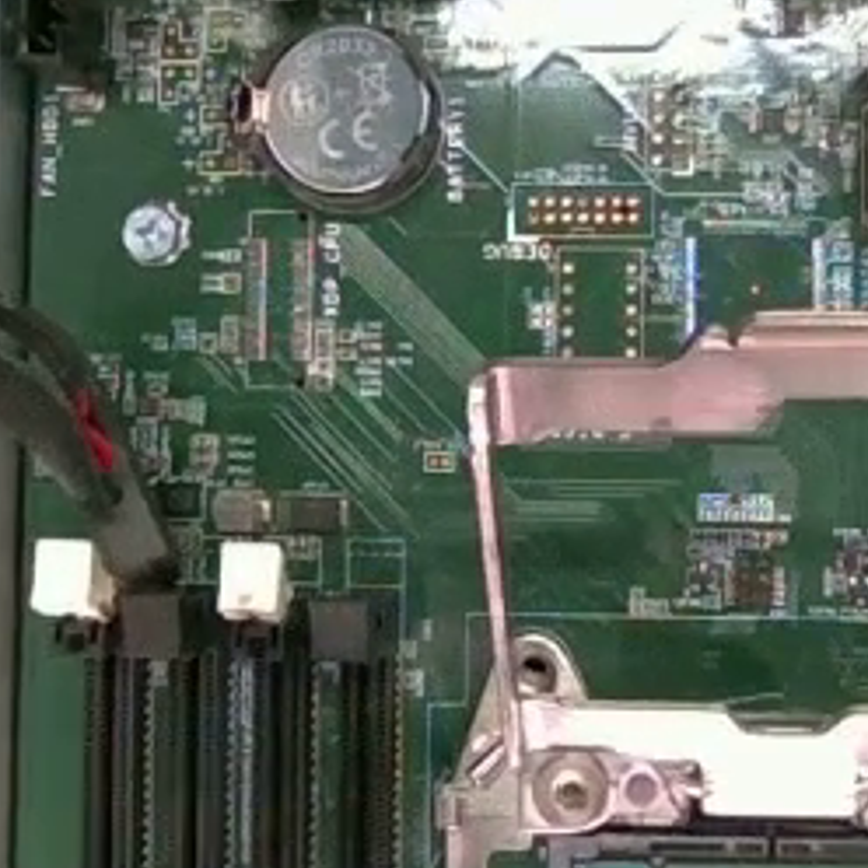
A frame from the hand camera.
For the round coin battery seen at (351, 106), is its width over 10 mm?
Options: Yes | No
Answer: Yes
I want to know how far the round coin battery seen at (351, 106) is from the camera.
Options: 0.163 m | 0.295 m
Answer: 0.163 m
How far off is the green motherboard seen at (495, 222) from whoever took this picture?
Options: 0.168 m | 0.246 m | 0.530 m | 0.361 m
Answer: 0.168 m
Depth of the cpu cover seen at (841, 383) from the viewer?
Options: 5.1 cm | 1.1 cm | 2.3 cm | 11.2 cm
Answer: 11.2 cm
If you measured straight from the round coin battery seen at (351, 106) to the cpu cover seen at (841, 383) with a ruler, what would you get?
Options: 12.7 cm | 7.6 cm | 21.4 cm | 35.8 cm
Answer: 7.6 cm
